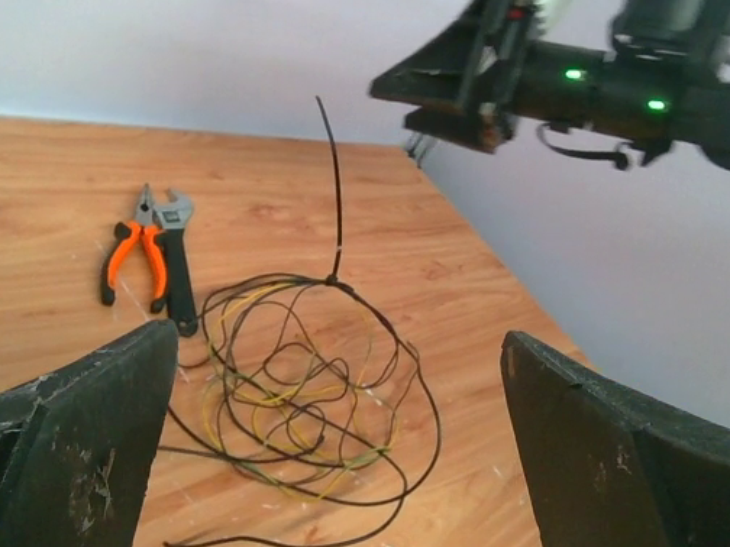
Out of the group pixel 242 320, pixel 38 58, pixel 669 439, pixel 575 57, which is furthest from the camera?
pixel 38 58

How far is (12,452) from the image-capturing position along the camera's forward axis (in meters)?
0.07

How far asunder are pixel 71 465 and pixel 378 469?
0.42m

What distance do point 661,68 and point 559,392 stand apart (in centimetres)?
33.3

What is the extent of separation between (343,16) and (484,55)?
414mm

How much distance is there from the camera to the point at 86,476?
96mm

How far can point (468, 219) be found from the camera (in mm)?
982

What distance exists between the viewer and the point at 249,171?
706 mm

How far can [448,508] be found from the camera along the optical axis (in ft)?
1.60

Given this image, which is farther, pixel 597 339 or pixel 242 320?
pixel 597 339

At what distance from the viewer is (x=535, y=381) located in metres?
0.12

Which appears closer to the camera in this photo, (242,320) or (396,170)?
(242,320)

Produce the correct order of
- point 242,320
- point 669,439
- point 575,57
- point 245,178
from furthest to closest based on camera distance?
point 245,178, point 242,320, point 575,57, point 669,439

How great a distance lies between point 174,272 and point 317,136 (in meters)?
0.43

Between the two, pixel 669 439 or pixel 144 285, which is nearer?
pixel 669 439

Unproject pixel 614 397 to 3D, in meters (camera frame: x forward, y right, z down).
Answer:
(0.099, 0.043, 0.021)

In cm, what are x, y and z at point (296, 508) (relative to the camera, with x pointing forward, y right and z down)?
(42.0, -5.2, 17.6)

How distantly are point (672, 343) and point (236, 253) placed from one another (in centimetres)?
58.2

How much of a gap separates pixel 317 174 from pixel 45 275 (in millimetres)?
410

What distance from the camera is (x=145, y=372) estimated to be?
4.92 inches

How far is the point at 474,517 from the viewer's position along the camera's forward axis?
0.50 meters

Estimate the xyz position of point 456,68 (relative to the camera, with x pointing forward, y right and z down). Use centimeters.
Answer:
(39.8, 6.4, -14.4)

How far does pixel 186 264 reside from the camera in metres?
0.53
